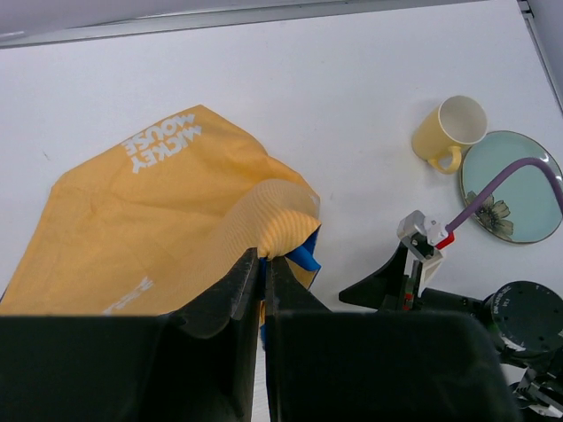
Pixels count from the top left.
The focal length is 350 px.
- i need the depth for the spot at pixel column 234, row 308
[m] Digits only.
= 0.083
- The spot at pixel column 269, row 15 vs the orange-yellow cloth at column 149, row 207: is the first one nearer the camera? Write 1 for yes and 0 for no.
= 0
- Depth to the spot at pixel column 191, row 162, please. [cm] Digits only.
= 54.6
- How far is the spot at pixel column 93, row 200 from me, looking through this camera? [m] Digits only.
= 0.514
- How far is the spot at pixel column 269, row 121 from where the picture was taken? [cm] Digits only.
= 58.1
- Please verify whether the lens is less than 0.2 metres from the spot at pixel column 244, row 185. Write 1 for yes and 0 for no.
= 0
